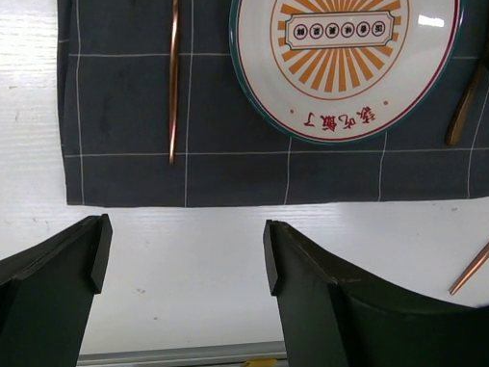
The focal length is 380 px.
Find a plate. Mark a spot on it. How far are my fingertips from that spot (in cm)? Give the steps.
Where the fingertips would meet: at (184, 227), depth ≈ 14.9 cm
Plate: at (342, 34), depth ≈ 32.7 cm
Forward = object depth − fingertip depth = 32.7 − 14.9 = 17.8 cm
Right of the fingertips ≈ 13.0 cm
Down from the fingertips ≈ -14.8 cm
Distance = √(forward² + right² + down²) = √(17.8² + 13.0² + (-14.8)²) = 26.5 cm
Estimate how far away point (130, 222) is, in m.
0.375
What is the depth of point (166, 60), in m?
0.321
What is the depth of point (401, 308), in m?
0.064
